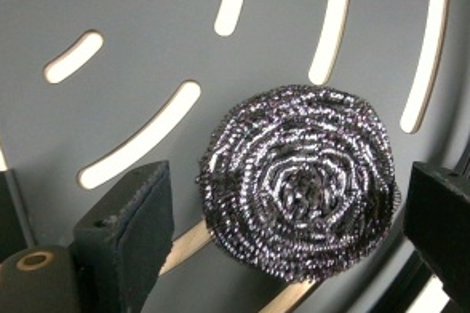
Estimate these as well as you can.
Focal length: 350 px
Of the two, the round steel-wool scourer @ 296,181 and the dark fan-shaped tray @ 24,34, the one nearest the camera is the round steel-wool scourer.
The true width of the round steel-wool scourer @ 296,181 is 5.5 centimeters.
